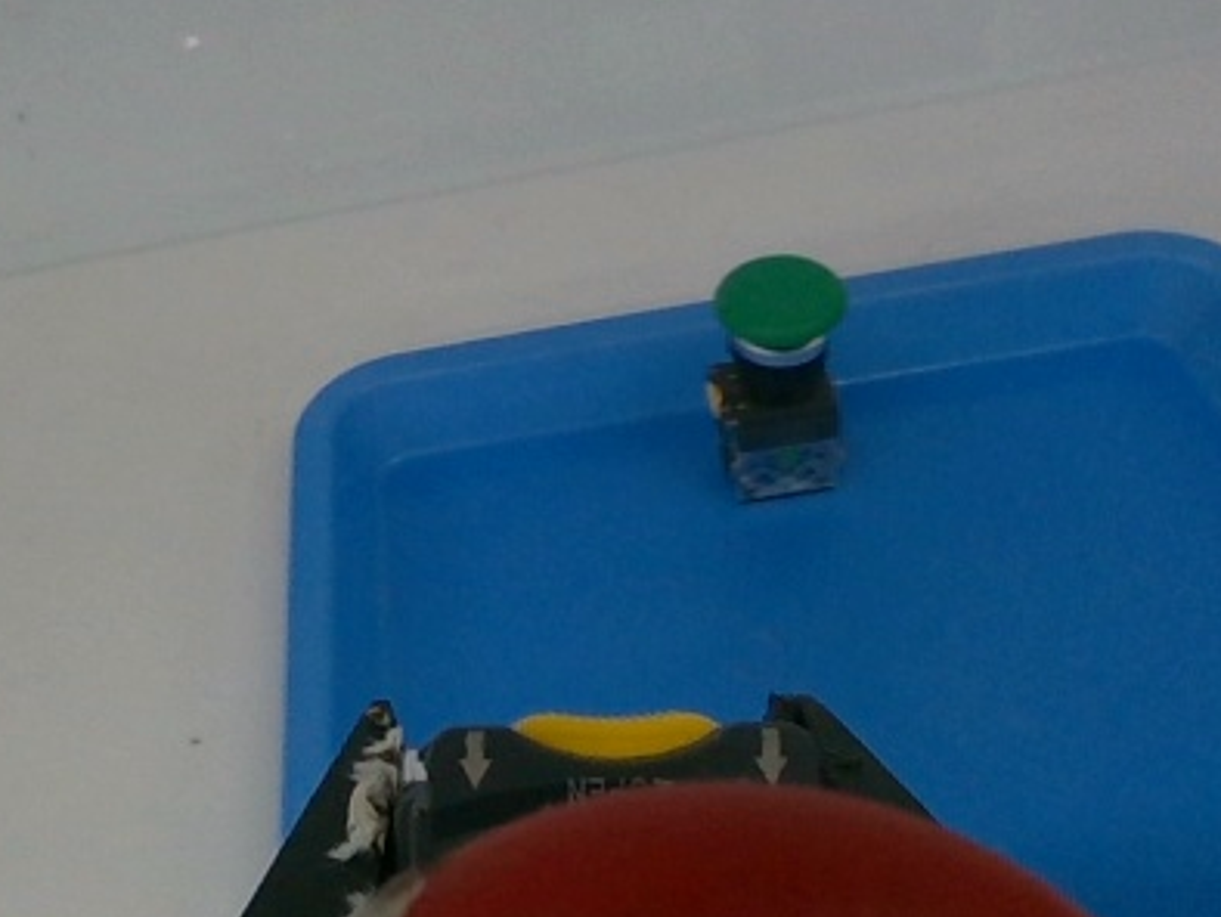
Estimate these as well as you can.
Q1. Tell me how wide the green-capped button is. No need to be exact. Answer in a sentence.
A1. Width-wise, the green-capped button comes in at 4 cm.

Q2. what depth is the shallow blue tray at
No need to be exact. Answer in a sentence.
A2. The shallow blue tray lies at roughly 36 cm from the camera.

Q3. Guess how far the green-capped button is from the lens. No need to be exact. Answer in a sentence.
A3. The green-capped button appears at a camera distance of 36 cm.

